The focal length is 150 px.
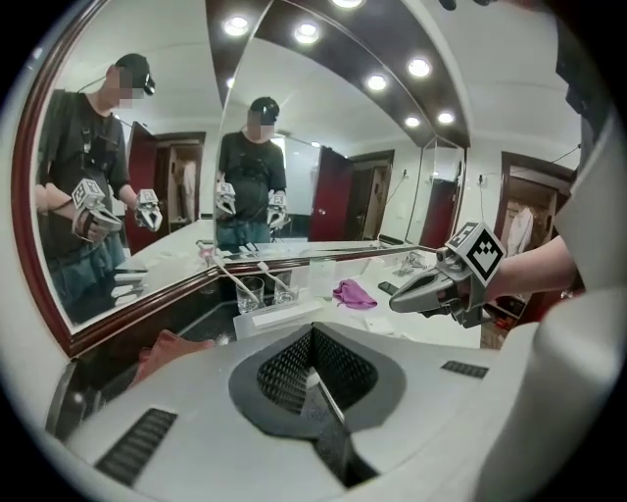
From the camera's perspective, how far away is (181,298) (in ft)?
0.874

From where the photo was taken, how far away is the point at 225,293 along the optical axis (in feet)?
1.310

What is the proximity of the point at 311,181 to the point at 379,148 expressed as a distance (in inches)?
47.51

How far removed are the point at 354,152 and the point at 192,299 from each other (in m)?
2.538

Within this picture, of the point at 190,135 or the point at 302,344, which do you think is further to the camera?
the point at 190,135

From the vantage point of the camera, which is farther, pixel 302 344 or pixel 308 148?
pixel 308 148

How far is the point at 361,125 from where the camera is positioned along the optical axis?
140.3cm

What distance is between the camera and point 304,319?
0.348 meters

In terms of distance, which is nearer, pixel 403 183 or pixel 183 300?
pixel 183 300

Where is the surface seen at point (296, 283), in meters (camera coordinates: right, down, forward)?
(-0.045, 0.132, 0.526)

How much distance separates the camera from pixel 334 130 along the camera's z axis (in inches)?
64.33

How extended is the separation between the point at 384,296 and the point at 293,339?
61.4cm

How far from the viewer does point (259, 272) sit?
43.4cm

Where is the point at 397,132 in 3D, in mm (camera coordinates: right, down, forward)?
(1051, -1365, 1332)

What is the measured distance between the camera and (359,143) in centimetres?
186.8

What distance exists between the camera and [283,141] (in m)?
1.809

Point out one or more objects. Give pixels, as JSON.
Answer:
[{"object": "thin packet", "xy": [333, 403]}]

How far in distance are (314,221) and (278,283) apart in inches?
63.18
